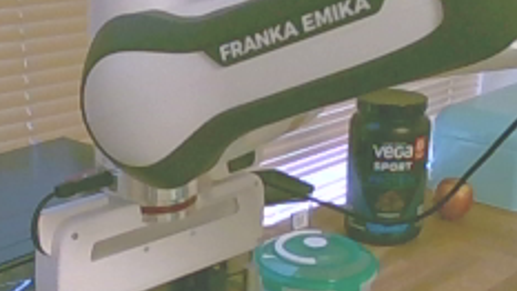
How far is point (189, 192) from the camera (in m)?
0.640
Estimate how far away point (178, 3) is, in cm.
57.5
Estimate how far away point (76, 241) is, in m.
0.622
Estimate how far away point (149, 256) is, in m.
0.672
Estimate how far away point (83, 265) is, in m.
0.634
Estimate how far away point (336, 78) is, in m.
0.427
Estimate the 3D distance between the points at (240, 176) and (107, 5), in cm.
17.4
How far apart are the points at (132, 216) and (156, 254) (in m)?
0.042
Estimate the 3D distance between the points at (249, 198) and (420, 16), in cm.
32.6
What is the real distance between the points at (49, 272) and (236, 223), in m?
0.167
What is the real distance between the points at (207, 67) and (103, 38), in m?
0.076
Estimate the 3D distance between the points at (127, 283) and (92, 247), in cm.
4.5
